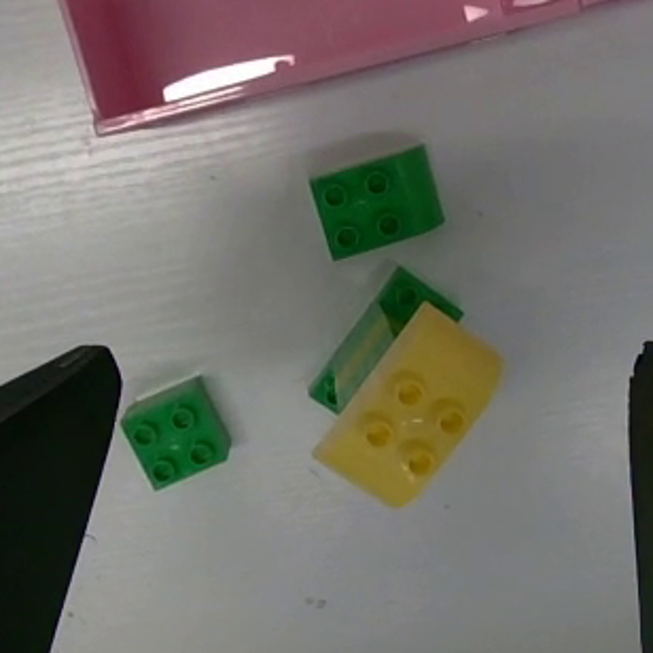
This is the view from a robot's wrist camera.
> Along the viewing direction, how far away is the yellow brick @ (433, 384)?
It's roughly 0.256 m from the lens.
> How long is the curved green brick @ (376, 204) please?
I make the curved green brick @ (376, 204) about 0.046 m.
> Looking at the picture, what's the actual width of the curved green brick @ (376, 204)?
0.031 m
